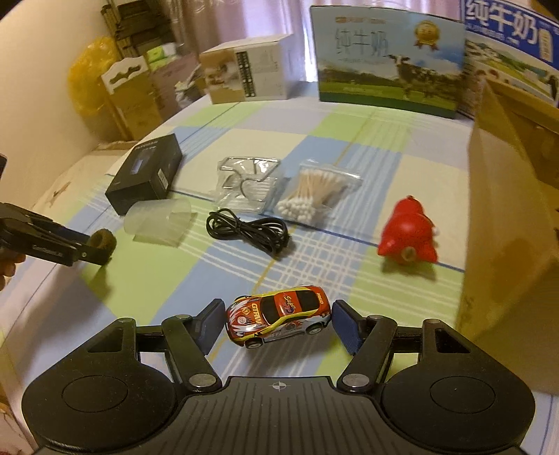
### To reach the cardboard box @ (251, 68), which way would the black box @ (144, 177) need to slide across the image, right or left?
right

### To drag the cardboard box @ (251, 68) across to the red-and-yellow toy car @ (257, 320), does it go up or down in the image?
down

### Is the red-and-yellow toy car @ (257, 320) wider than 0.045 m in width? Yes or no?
no

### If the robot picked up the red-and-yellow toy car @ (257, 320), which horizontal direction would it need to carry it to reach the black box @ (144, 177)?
left

